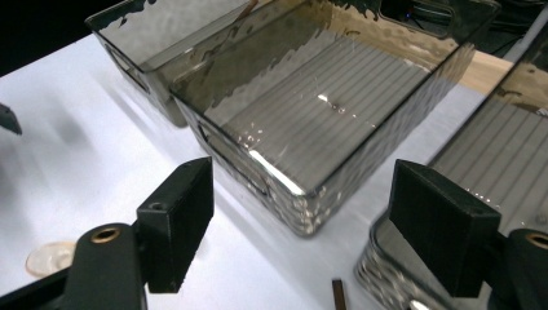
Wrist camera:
Point column 124, row 153 vs point column 248, row 226: is the first one farther from the camera? True or false? Answer: True.
Compute the depth of point column 137, row 92 in camera coordinates. A rough figure will do. Tell me briefly. Answer: I'd say 35 cm.
Please report the distance between the lens and point column 343, row 206. A rough figure will do. Tell me briefly. Answer: The depth is 23 cm.
the camera and point column 195, row 65 less than 60 cm apart? True or false? Answer: True.
